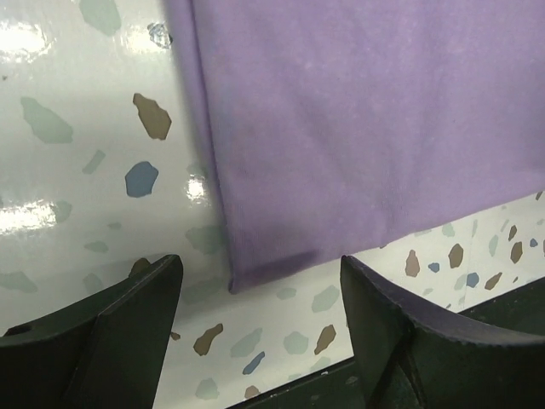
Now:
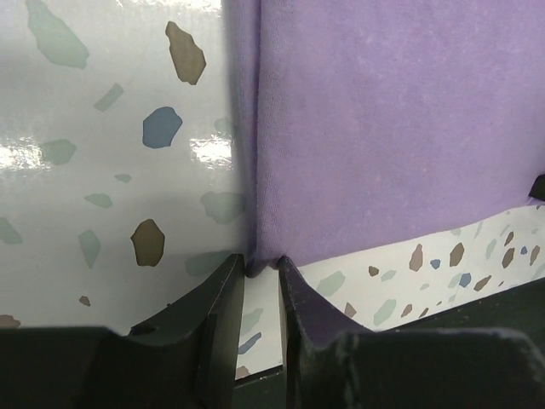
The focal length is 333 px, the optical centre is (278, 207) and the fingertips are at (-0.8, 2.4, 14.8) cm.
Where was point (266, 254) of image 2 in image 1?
[242, 270]
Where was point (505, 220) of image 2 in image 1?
[502, 215]
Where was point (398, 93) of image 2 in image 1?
[348, 107]
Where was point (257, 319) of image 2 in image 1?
[258, 339]
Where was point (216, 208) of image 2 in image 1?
[201, 241]
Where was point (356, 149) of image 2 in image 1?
[315, 163]
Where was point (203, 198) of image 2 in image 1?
[187, 233]
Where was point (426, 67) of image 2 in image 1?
[370, 81]
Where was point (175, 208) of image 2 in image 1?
[164, 245]
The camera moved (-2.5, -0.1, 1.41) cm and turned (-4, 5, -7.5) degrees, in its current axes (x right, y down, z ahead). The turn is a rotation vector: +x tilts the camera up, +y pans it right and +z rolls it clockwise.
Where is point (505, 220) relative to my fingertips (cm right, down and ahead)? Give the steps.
In image 1: (502, 215)
Lens distortion: small
Without the rotation = (502, 215) rotated by (4, -5, 7.5) degrees = (460, 218)
Parallax in x = 460 − 505 = -45 px
Pixels from centre = 460 − 278 = 182 px
Depth = (focal length × move right − pixels from centre × move ahead) / parallax = (333 × (-2.5) − 182 × 1.41) / (-45) = (-832.5 − 256.62) / (-45) = -1089.12 / (-45) = 24.2 cm
Right of the camera ≈ 16.8 cm
Down from the camera ≈ 1.0 cm
Offset = (right, down, depth) − fingertips = (16.8, 1.0, 24.2) − (-0.8, 2.4, 14.8) = (17.6, -1.4, 9.4) cm
Is that point where the fingertips would close? no
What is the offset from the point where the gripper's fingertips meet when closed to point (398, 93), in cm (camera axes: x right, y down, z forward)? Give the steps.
In image 1: (348, 107)
Lens distortion: small
Without the rotation = (348, 107) rotated by (4, -5, 7.5) degrees = (333, 91)
Parallax in x = 333 − 398 = -65 px
Pixels from centre = 333 − 278 = 55 px
Depth = (focal length × move right − pixels from centre × move ahead) / parallax = (333 × (-2.5) − 55 × 1.41) / (-65) = (-832.5 − 77.55) / (-65) = -910.05 / (-65) = 14.0 cm
Right of the camera = (x − centre x) × depth / focal length = (398 − 278) × 14.0 / 333 = 5.0 cm
Down from the camera = (y − centre y) × depth / focal length = (93 − 207) × 14.0 / 333 = -4.8 cm
Offset = (right, down, depth) − fingertips = (5.0, -4.8, 14.0) − (-0.8, 2.4, 14.8) = (5.8, -7.2, -0.8) cm
Is that point where the fingertips would close? no
